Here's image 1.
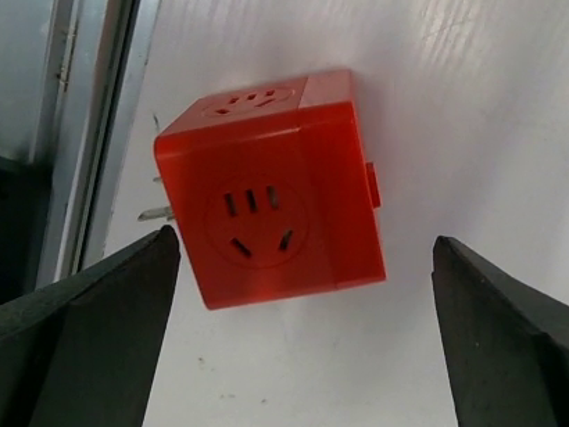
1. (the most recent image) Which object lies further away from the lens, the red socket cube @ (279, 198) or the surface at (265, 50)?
The surface at (265, 50)
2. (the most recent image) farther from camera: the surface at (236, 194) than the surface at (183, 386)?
No
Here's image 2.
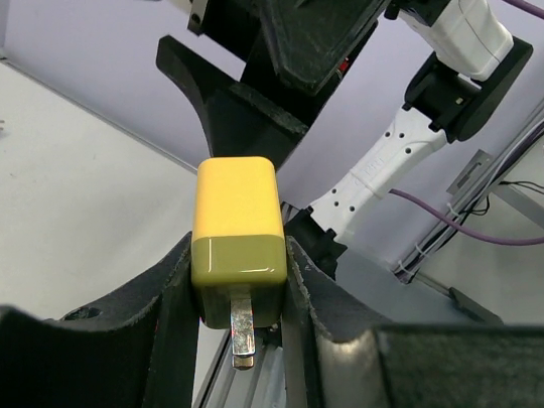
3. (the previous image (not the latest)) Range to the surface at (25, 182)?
22.2cm
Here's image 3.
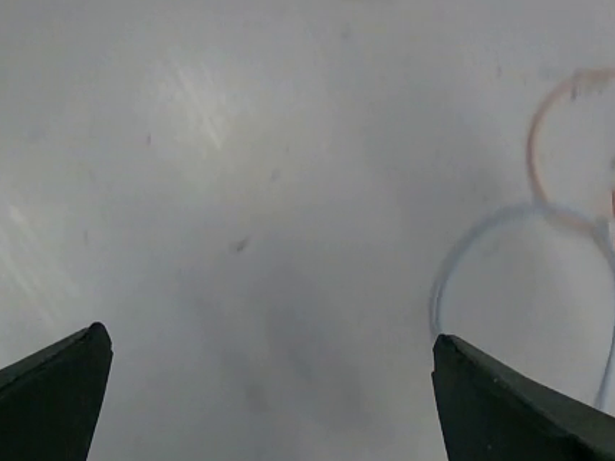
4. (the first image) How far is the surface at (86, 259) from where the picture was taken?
24.3cm
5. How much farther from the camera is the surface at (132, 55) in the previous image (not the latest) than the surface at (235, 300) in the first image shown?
62.1cm
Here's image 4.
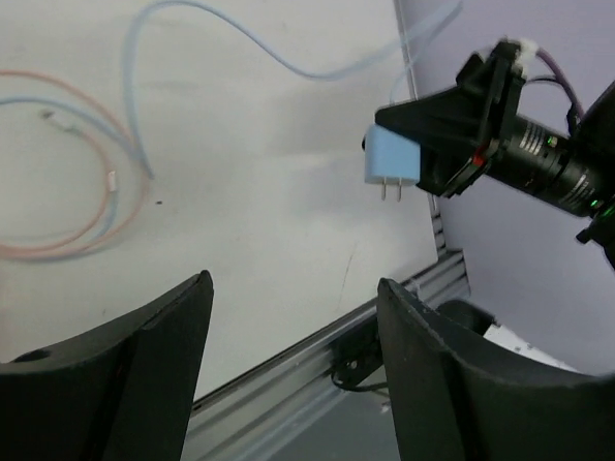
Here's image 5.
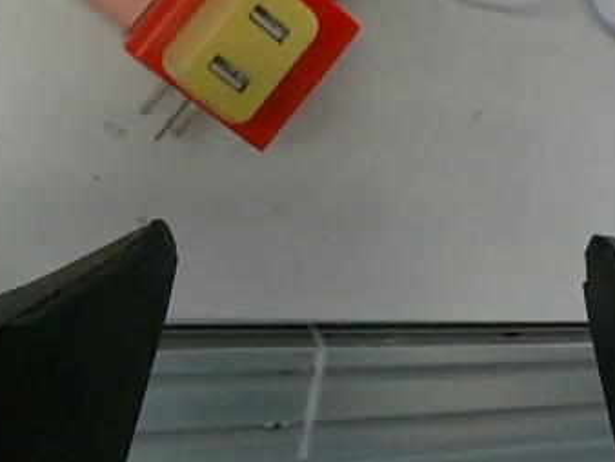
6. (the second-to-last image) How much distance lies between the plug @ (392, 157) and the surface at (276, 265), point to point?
20.0cm
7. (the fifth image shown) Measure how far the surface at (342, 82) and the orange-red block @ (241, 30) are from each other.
12.5cm
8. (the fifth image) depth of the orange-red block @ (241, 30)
19.6cm
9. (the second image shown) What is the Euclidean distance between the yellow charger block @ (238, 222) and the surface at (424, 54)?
68.2cm
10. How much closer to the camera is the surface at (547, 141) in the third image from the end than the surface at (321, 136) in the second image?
46.5cm
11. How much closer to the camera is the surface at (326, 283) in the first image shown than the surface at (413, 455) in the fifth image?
22.6cm
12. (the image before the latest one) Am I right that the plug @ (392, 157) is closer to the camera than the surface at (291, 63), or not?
Yes
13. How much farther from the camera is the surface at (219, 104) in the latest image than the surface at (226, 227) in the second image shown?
8.6cm
